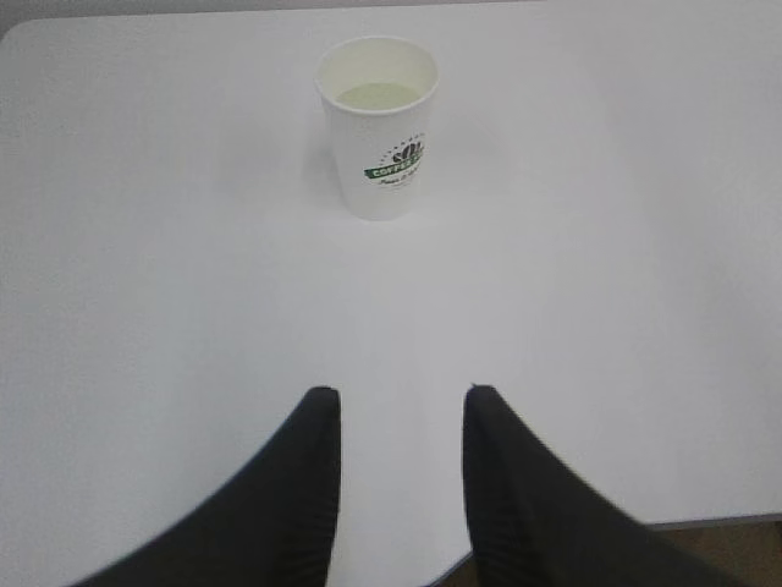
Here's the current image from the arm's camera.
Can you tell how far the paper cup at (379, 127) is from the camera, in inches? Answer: Roughly 15.6 inches.
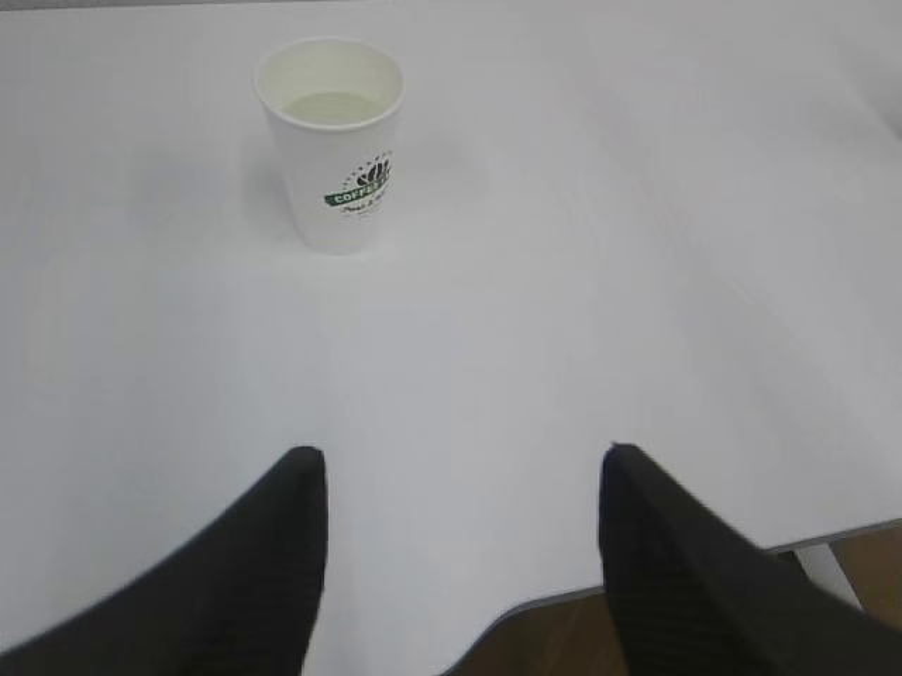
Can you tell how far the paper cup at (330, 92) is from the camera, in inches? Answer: Roughly 17.6 inches.
